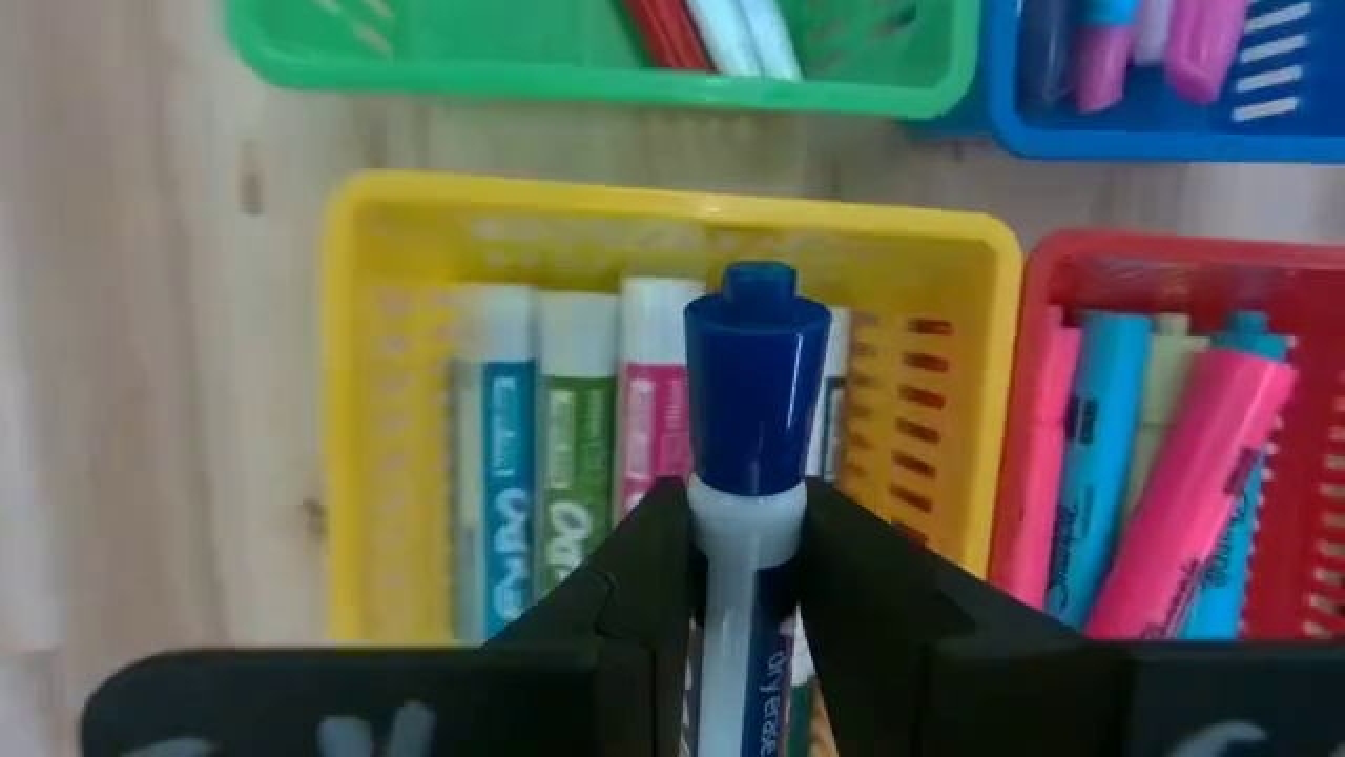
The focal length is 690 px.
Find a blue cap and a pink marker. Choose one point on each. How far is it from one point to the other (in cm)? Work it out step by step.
Blue cap: at (759, 326), depth ≈ 7.7 cm
Pink marker: at (1240, 385), depth ≈ 15.5 cm
Gap in the image plane ≈ 12.0 cm
Depth gap = 15.5 − 7.7 = 7.8 cm
Distance = √(gap in the image plane² + depth gap²) = √(12.0² + 7.8²) = 14.3 cm
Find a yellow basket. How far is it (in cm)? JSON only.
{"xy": [427, 230], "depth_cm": 11.4}
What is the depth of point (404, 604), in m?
0.131
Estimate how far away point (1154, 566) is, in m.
0.160
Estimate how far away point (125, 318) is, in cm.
14.3
